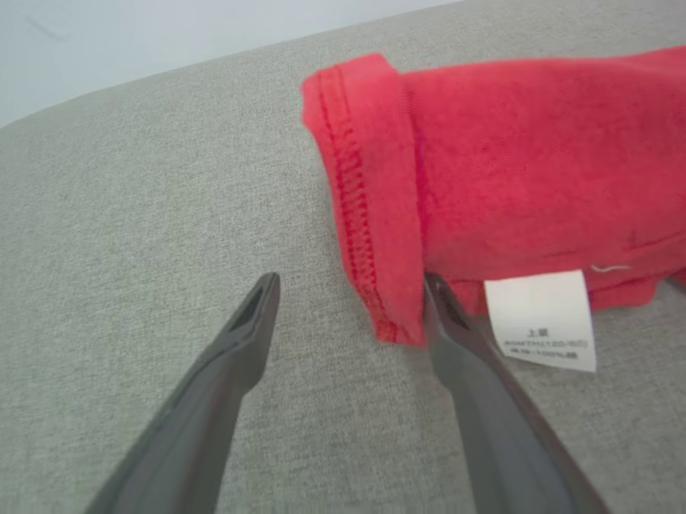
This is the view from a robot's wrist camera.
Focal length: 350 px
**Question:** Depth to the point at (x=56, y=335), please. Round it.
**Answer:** 15 cm

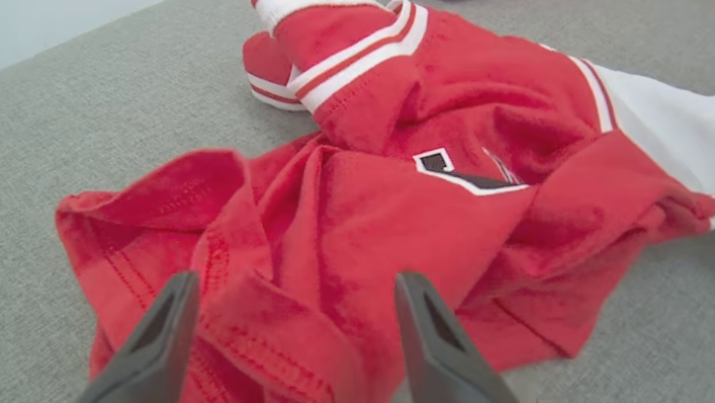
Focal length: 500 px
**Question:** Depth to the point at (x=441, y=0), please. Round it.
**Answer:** 36 cm

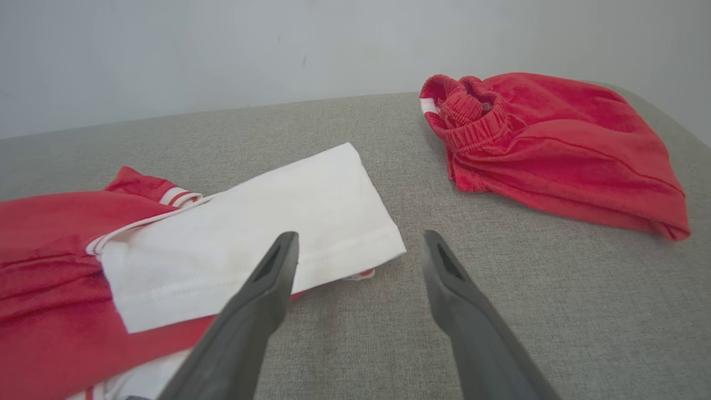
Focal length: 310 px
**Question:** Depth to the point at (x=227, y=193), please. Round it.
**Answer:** 17 cm

